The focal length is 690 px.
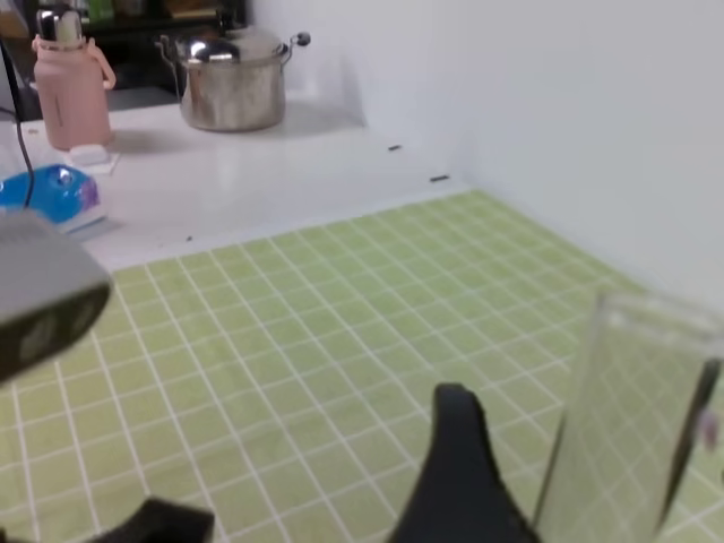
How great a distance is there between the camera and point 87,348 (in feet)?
2.225

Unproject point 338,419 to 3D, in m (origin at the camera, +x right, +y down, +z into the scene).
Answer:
(-0.010, 0.112, 0.598)

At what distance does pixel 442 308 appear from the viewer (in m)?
0.750

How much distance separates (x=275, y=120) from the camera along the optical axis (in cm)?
129.2

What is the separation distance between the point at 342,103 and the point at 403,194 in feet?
1.345

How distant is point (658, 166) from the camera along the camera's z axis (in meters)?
0.737

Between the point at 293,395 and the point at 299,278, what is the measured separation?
20.7cm

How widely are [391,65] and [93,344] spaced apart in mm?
723

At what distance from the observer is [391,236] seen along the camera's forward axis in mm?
895

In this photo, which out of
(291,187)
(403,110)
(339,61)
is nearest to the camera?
(291,187)

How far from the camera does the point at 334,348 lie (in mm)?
684

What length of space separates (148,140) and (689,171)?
862 mm

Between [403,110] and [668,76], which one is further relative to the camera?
[403,110]

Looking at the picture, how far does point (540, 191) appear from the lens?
913 mm

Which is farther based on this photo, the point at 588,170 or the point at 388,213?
the point at 388,213

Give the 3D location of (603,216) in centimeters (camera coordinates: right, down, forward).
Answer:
(30.1, -8.8, 82.4)

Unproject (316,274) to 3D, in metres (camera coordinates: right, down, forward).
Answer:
(-0.041, -0.019, 0.811)

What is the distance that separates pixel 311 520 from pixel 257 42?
96.4cm

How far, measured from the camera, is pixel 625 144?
2.528 feet

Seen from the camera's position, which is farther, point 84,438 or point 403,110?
point 403,110

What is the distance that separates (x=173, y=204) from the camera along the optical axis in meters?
0.985

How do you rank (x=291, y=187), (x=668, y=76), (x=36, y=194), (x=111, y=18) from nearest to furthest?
(x=668, y=76), (x=36, y=194), (x=291, y=187), (x=111, y=18)

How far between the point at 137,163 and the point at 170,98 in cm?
74.8
